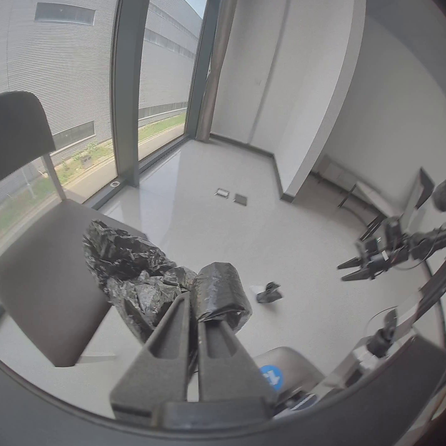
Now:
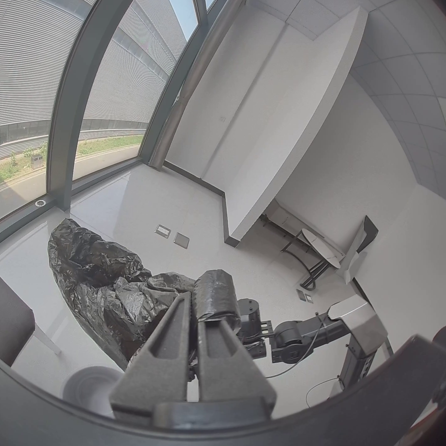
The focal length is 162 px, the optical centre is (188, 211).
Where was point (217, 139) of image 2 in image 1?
[257, 102]
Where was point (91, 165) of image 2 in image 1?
[147, 148]
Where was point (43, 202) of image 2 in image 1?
[117, 182]
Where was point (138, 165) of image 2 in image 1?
[187, 141]
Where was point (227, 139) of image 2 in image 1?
[266, 100]
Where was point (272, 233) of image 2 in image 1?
[327, 189]
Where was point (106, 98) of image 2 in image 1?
[149, 87]
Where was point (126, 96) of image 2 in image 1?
[164, 81]
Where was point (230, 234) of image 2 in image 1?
[284, 191]
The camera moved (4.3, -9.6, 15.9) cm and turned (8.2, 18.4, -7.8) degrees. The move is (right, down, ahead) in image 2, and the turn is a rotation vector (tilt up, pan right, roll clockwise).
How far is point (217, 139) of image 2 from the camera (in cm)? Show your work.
In image 1: (257, 102)
Lens distortion: too large to triangulate
Depth by eye ~ 225.0 cm
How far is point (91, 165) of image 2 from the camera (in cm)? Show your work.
In image 1: (147, 148)
Lens distortion: too large to triangulate
Depth by eye ~ 128.3 cm
